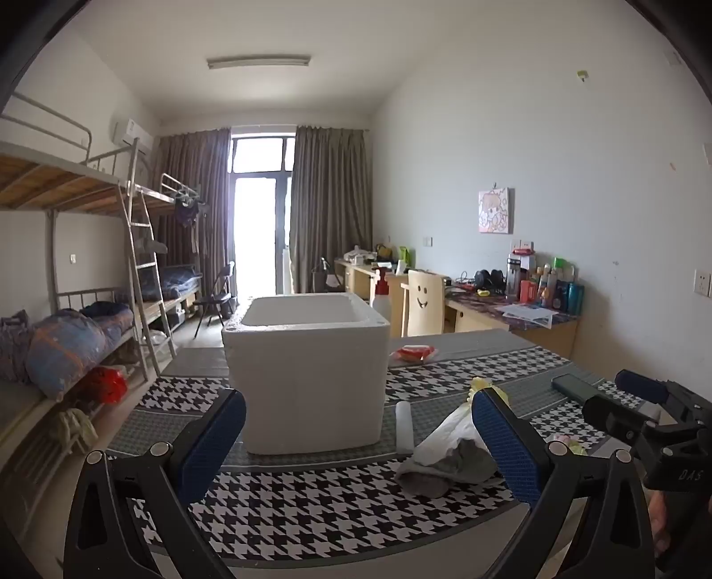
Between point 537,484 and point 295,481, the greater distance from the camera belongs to point 295,481.
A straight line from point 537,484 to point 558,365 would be 636 mm long.
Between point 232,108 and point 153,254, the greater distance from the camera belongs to point 232,108.
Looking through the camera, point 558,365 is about 517 mm away.
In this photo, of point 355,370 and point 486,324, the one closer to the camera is point 355,370.
